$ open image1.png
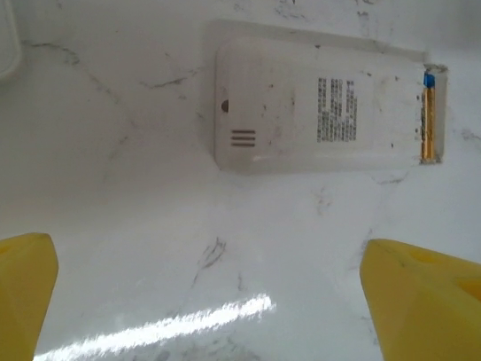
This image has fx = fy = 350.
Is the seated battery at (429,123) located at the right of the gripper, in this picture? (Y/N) Y.
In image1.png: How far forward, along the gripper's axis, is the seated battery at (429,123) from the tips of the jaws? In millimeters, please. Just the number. 84
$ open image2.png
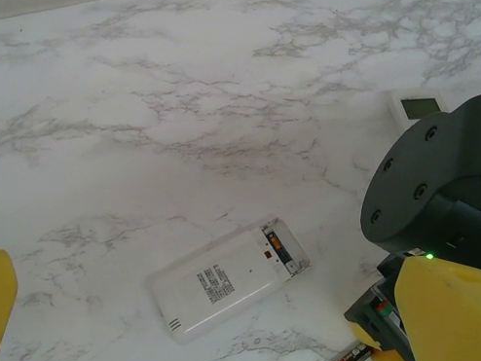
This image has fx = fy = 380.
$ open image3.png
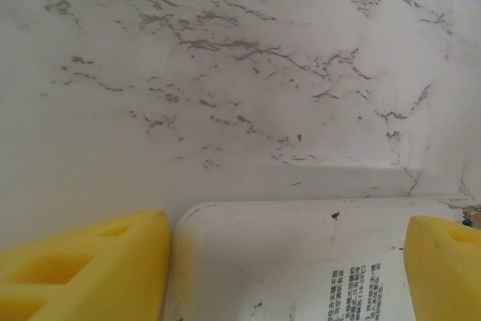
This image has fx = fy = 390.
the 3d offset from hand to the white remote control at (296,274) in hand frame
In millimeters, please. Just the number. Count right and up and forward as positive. [2, -9, -5]
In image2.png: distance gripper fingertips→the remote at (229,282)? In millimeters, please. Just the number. 218
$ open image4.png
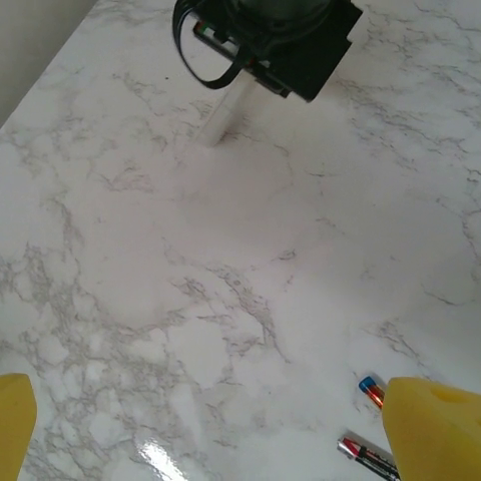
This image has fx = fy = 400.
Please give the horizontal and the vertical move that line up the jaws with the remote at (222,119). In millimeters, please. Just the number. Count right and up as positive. [11, 24]
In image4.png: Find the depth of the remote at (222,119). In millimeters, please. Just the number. 365
